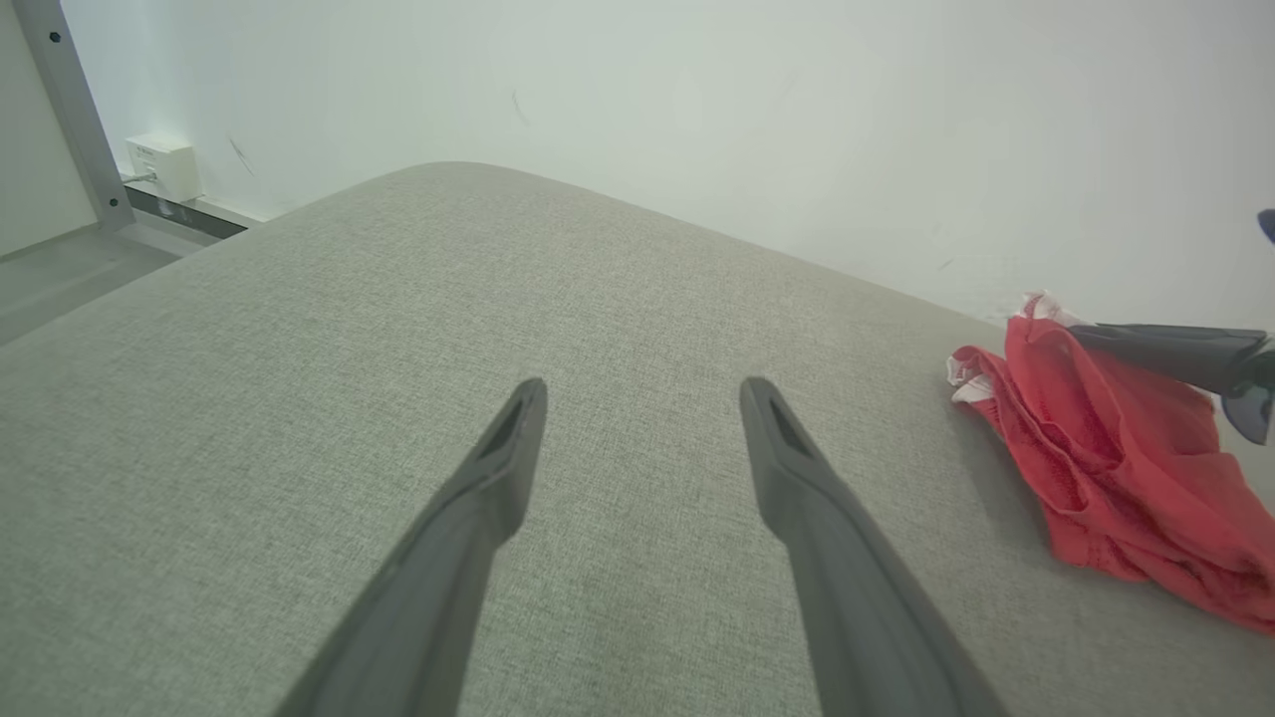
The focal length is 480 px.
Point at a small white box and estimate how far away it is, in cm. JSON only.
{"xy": [161, 155], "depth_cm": 71.9}
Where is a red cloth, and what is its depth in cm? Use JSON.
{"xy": [1157, 516], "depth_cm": 20.7}
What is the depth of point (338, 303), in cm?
25.8
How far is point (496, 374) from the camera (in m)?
0.237
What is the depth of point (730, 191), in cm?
61.4
